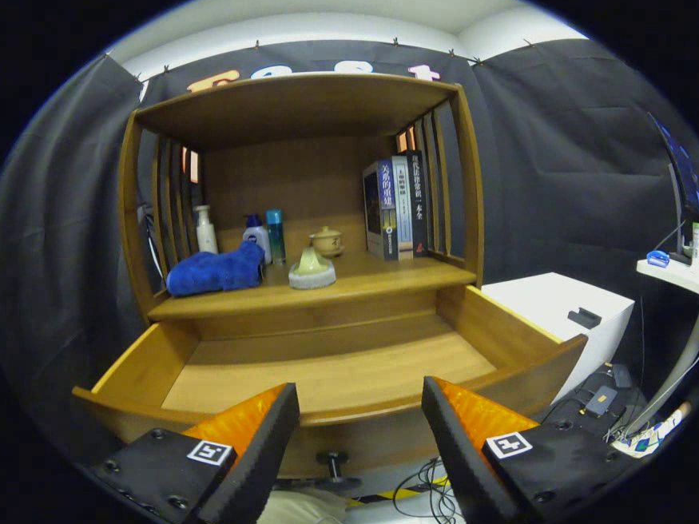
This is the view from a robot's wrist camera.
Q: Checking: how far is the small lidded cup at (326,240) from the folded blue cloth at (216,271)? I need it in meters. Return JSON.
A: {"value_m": 0.288}
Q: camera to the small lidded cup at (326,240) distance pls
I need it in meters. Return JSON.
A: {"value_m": 0.619}
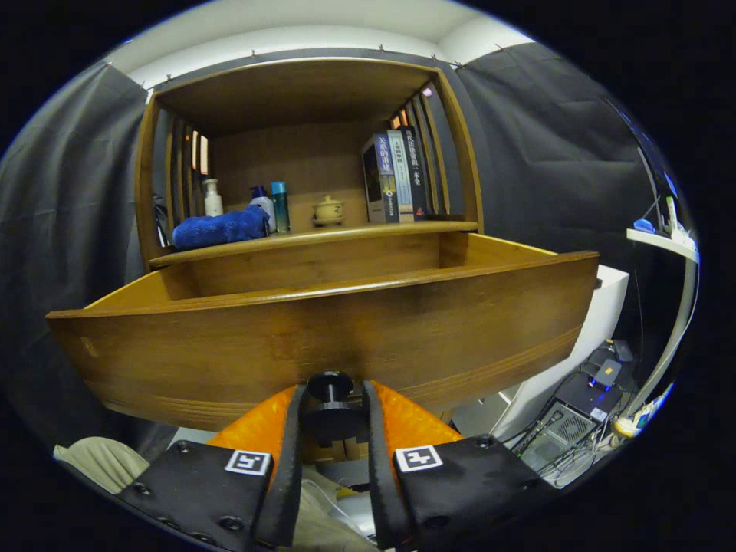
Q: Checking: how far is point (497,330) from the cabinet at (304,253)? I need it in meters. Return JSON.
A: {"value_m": 0.357}
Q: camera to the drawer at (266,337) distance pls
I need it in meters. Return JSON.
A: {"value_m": 0.130}
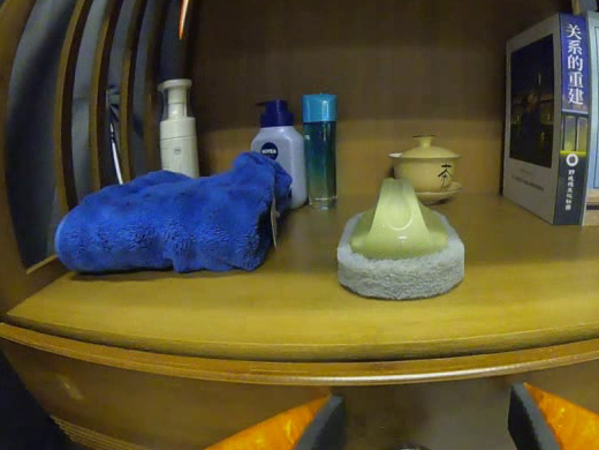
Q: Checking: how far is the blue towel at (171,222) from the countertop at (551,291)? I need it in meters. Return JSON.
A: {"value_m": 0.242}
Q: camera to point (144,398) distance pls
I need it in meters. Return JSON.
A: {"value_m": 0.167}
